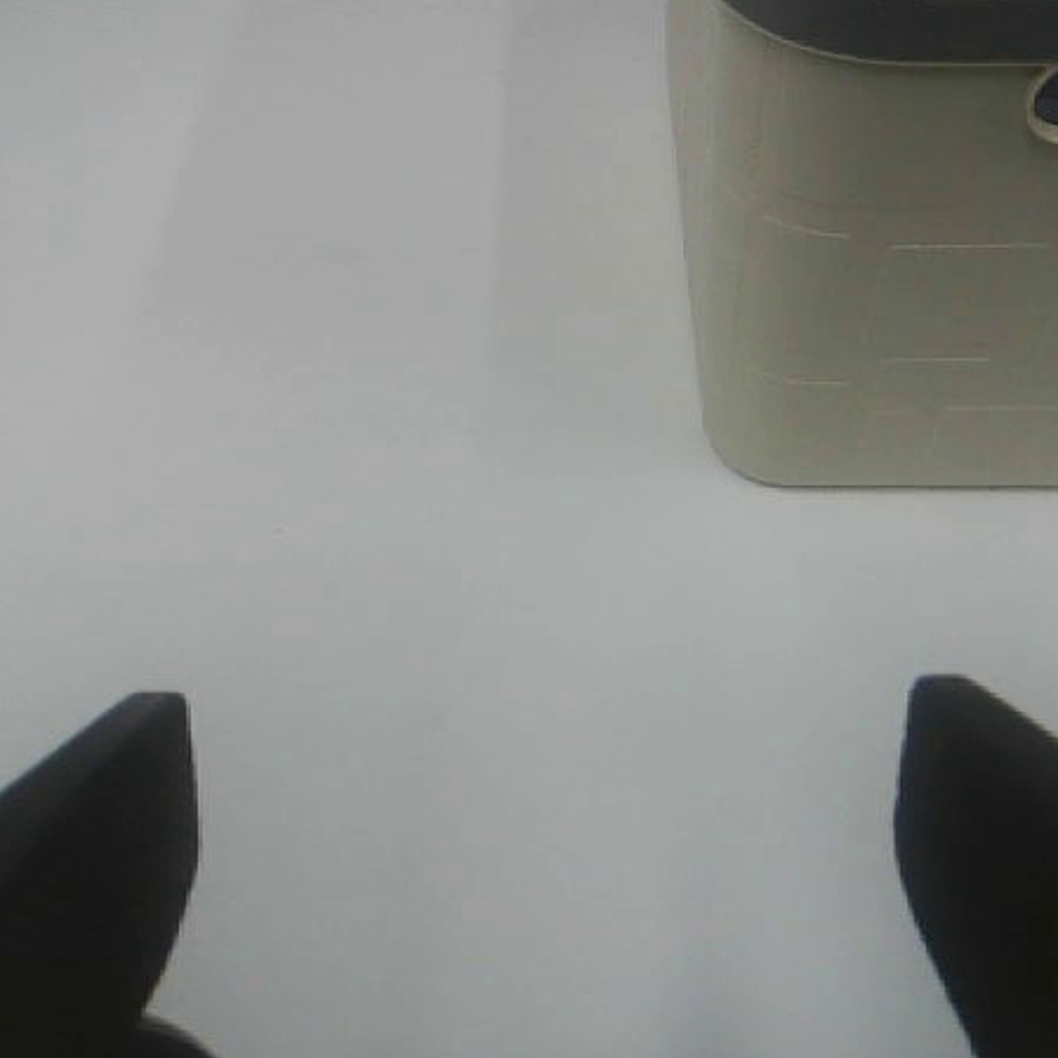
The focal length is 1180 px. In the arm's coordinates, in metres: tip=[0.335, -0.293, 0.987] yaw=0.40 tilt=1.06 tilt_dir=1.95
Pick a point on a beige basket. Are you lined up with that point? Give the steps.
Beige basket: at (983, 293)
Spot straight below the gripper: below the image
Gap right in the image ≈ 0.145 m
Gap up in the image ≈ 0.217 m
Image right, in the arm's axes = (cos(yaw), sin(yaw)) = (cos(0.40), sin(0.40)) = (0.921, 0.389)
Image up, in the arm's axes = (-sin(yaw), cos(yaw)) = (-0.389, 0.921)
Move = gap right * image right + gap up * image up = 0.145 * (0.921, 0.389) + 0.217 * (-0.389, 0.921) = (0.049, 0.256) m
New position = tip + move = (0.335, -0.293) + (0.049, 0.256) = (0.384, -0.037) m
Distance to move = sqrt(0.049^2 + 0.256^2) = 0.261 m
Lined up (within 0.02 m)? 0.261 >= 0.02, so no
